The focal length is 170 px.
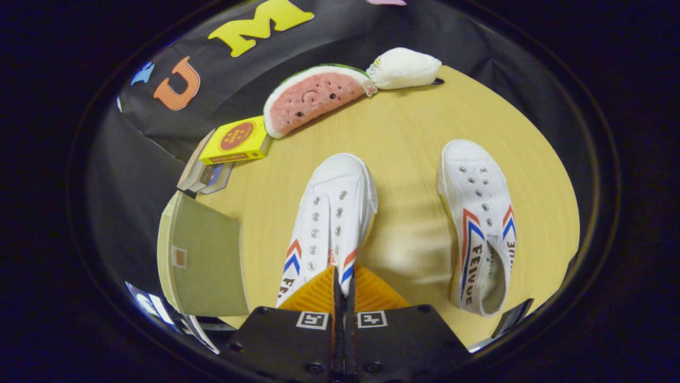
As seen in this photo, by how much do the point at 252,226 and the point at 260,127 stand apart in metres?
0.325

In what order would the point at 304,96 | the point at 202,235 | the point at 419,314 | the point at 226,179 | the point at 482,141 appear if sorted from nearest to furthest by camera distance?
the point at 419,314, the point at 482,141, the point at 202,235, the point at 304,96, the point at 226,179

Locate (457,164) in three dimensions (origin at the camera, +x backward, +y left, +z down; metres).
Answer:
(-0.169, -0.135, -0.042)

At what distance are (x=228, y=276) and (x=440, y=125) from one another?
519 mm

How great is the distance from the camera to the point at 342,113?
1.250 ft

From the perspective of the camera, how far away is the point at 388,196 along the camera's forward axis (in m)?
0.231

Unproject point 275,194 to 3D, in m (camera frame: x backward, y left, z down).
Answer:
(-0.342, 0.147, -0.001)

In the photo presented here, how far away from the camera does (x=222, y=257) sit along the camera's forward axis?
0.827 ft

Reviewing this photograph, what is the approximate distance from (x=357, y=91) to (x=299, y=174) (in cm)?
26.4

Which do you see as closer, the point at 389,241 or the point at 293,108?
the point at 389,241

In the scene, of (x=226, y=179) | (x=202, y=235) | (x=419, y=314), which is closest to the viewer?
(x=419, y=314)

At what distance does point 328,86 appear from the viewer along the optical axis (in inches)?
12.21

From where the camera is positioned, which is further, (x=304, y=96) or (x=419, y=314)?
(x=304, y=96)

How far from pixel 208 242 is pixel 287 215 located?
0.178m

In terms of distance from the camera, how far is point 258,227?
0.321 meters

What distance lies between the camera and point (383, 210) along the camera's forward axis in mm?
224

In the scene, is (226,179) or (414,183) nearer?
(414,183)

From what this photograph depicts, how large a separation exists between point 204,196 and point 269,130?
0.474 m

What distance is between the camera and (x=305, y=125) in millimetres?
423

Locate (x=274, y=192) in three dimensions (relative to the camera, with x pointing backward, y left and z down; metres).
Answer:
(-0.348, 0.152, -0.006)

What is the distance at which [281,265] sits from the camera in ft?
0.833

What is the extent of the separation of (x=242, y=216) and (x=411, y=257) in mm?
383

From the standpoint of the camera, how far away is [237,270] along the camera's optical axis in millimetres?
273
